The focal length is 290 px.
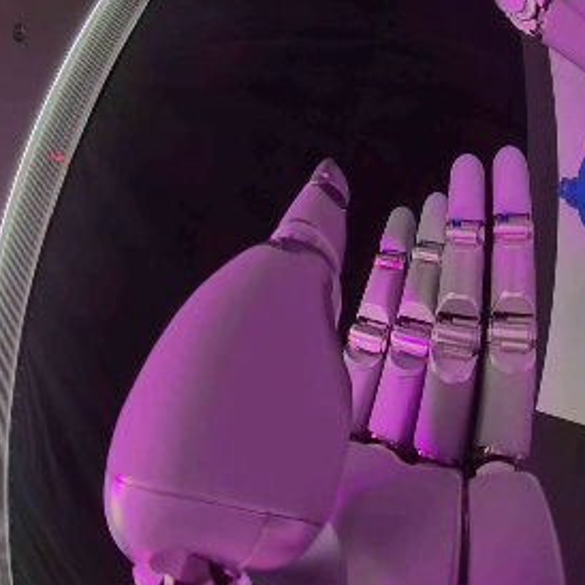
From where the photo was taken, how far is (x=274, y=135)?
2.101 ft

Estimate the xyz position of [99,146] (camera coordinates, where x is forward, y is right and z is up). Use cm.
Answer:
(90.3, -73.0, 42.4)

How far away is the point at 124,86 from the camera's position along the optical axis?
36.59 inches

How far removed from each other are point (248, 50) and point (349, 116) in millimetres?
383

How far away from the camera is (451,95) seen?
0.511 metres

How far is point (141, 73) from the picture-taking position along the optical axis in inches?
35.52

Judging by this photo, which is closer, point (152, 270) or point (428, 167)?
point (428, 167)

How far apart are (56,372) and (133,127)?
2.316ft

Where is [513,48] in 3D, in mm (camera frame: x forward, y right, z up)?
(461, 514, 454)

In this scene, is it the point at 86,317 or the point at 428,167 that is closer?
the point at 428,167

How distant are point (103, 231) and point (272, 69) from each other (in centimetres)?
63.3

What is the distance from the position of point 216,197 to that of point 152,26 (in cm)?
90.0

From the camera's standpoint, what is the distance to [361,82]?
0.589 m

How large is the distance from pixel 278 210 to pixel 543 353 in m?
0.519

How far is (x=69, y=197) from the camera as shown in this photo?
3.014ft

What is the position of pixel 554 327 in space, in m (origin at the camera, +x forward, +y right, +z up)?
(0.186, 0.221, -0.028)

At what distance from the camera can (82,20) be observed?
0.894m

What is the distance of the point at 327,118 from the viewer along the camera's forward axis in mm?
603

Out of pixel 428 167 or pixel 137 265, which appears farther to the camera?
pixel 137 265

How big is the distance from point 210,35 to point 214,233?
60.5 centimetres

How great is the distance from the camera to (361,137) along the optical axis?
0.568 metres
